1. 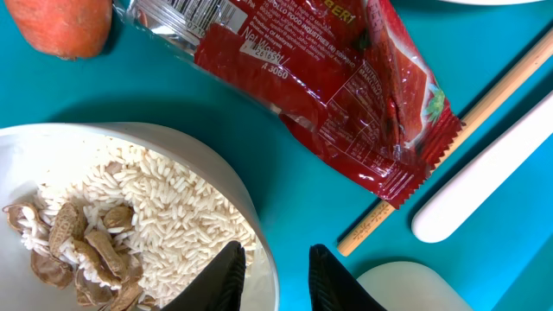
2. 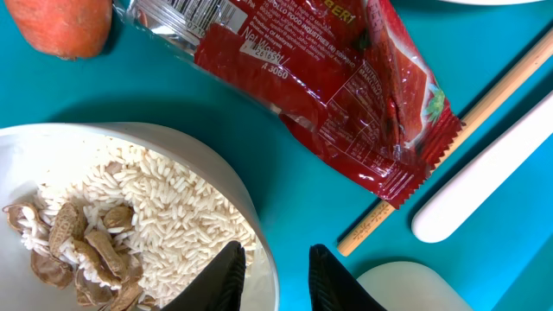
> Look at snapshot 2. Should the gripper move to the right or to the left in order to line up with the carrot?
Left
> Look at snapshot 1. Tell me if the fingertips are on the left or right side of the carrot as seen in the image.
Right
